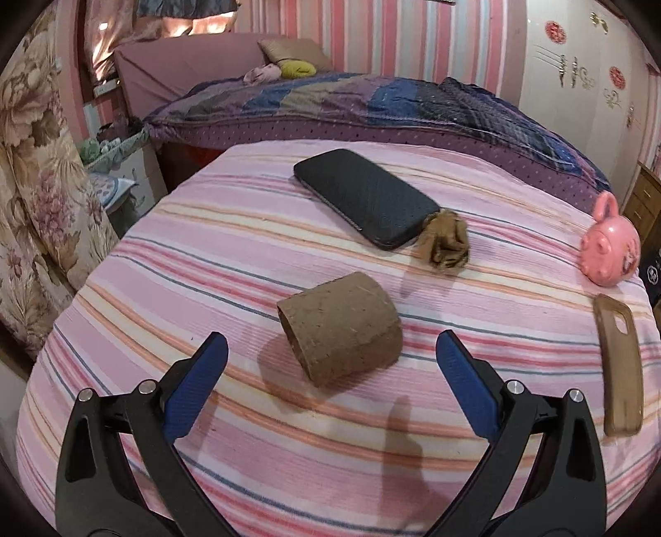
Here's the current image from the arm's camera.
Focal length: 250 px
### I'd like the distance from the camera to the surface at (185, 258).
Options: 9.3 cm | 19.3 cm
19.3 cm

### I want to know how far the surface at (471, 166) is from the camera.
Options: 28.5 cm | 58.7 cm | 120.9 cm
28.5 cm

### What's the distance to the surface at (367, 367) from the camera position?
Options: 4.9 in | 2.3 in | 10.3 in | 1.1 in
4.9 in

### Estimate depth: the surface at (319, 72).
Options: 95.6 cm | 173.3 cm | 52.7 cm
173.3 cm

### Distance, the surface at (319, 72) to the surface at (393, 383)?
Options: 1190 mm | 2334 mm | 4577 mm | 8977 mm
2334 mm

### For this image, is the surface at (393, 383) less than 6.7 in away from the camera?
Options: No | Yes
Yes

